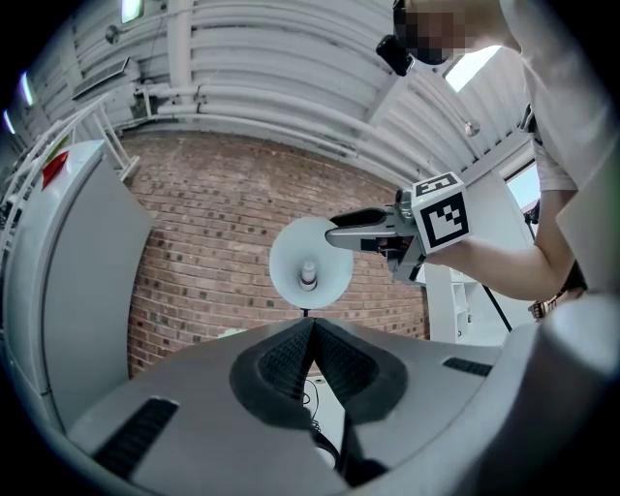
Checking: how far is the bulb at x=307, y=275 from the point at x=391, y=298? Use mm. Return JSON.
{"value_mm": 1025}
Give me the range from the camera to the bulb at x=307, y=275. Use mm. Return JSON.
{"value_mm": 280}
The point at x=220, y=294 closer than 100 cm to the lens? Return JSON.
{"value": true}
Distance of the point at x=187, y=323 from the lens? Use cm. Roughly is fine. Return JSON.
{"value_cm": 56}
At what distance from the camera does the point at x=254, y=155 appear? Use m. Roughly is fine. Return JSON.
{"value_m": 1.06}
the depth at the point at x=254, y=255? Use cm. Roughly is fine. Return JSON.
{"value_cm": 80}
